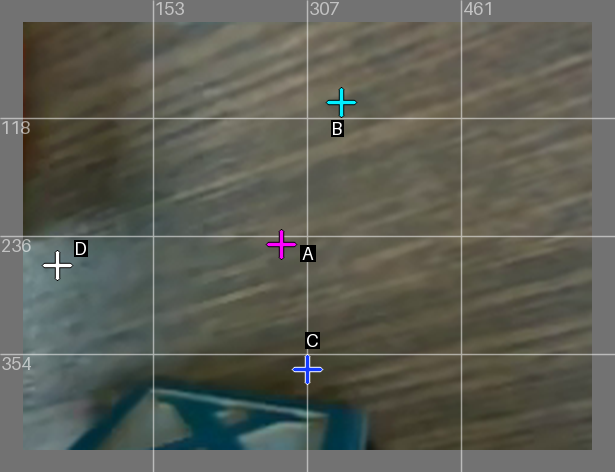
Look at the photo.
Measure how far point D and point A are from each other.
approx. 3.1 centimetres
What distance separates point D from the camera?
approx. 10.3 centimetres
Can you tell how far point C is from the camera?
approx. 10.0 centimetres
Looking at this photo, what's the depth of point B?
approx. 9.5 centimetres
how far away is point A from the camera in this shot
approx. 9.8 centimetres
